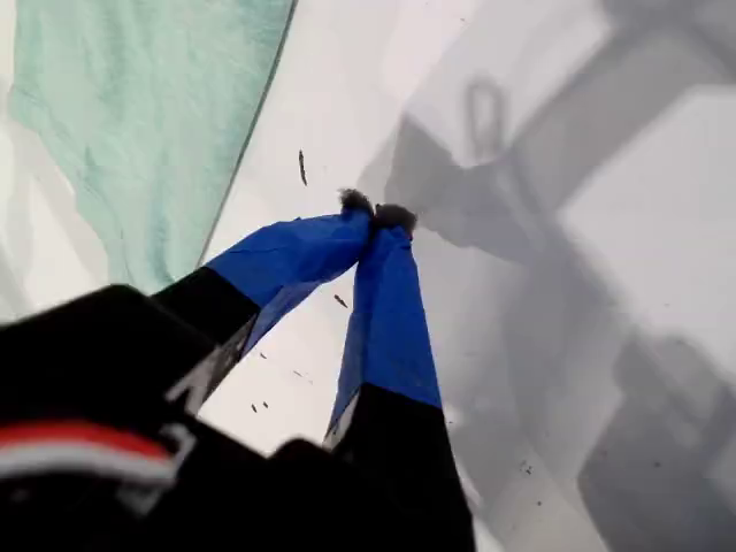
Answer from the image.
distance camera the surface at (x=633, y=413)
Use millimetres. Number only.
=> 161
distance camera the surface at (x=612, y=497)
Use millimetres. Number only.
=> 172
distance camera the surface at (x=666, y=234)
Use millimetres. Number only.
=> 142
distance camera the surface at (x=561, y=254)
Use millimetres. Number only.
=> 160
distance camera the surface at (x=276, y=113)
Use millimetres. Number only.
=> 212
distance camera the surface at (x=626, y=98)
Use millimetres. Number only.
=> 139
